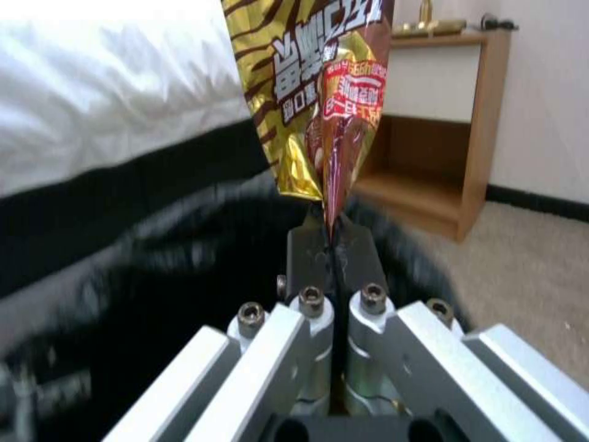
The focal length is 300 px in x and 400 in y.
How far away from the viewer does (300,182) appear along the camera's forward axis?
5.37 inches

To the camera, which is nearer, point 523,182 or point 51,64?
point 51,64

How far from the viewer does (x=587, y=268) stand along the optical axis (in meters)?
0.76

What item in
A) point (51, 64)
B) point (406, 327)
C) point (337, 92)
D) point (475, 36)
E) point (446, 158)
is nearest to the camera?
point (406, 327)

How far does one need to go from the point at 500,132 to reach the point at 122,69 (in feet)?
3.71

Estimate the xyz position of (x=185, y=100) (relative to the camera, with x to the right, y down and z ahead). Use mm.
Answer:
(-227, -191, 620)

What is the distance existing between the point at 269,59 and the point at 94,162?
51.2 cm

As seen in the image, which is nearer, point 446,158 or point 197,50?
point 197,50

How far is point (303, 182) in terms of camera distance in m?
0.14

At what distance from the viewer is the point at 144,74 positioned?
0.55 meters

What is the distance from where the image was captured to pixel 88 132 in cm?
49.1

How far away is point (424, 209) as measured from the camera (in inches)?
36.96

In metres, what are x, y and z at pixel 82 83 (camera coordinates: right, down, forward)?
(-0.338, -0.167, 0.472)

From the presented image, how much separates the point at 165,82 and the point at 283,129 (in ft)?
1.75

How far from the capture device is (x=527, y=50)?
93.0 cm

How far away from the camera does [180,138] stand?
2.077 feet

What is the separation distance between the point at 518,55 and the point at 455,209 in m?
0.44

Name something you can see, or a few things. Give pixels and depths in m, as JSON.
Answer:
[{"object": "wrapper", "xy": [312, 91], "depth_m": 0.129}]
